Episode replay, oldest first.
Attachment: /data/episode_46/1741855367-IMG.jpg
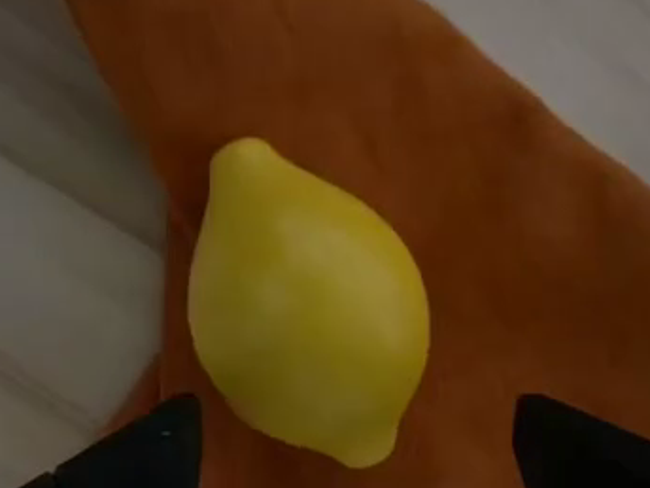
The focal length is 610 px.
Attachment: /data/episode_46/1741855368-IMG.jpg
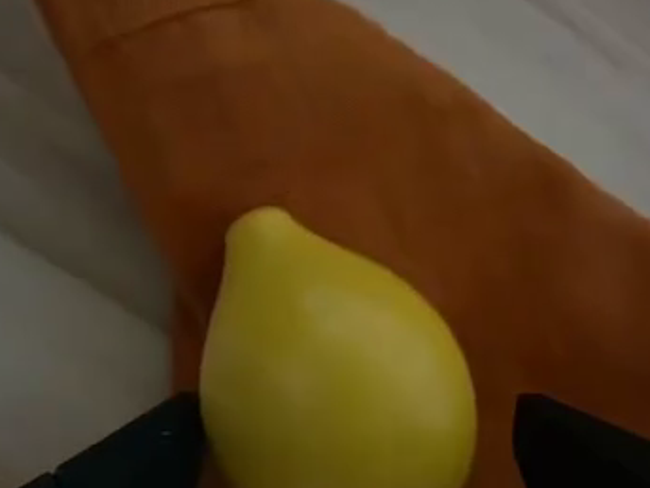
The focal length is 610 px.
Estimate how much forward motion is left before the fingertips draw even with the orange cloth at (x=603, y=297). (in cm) The orange cloth at (x=603, y=297): 0.9 centimeters.
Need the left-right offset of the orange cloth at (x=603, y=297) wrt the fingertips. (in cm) For the orange cloth at (x=603, y=297): 4.4 centimeters to the right.
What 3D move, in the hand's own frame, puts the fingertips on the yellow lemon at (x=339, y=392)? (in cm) It needs 0.5 centimeters to the left, 1.7 centimeters up and 1.9 centimeters back.
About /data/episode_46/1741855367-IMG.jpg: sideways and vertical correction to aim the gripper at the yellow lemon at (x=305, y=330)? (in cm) I'd say 1.0 centimeters to the left and 2.0 centimeters up.
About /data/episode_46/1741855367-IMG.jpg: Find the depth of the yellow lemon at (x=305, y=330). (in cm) Somewhere near 10.1 centimeters.
